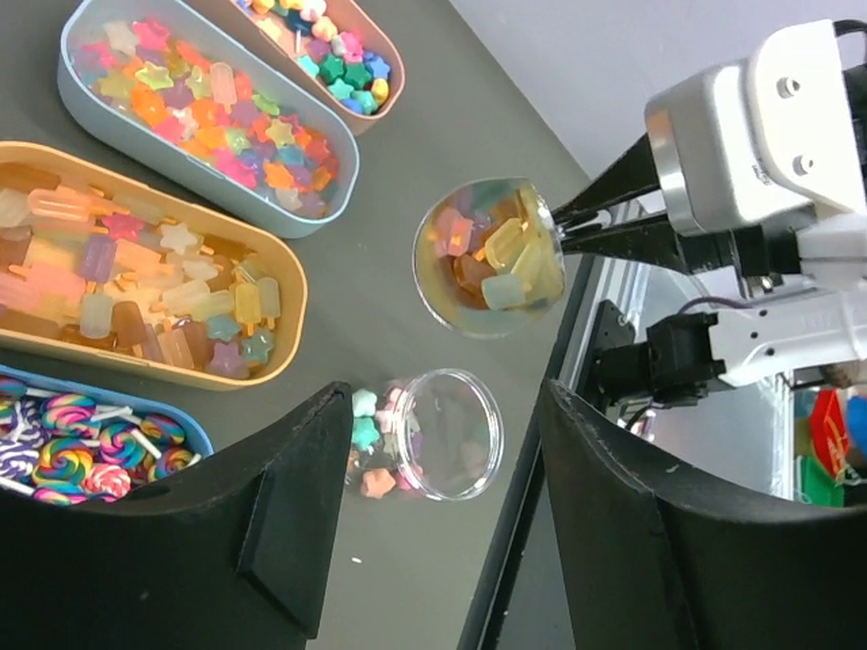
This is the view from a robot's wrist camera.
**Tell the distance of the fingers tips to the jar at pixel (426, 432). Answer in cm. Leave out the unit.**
20.1

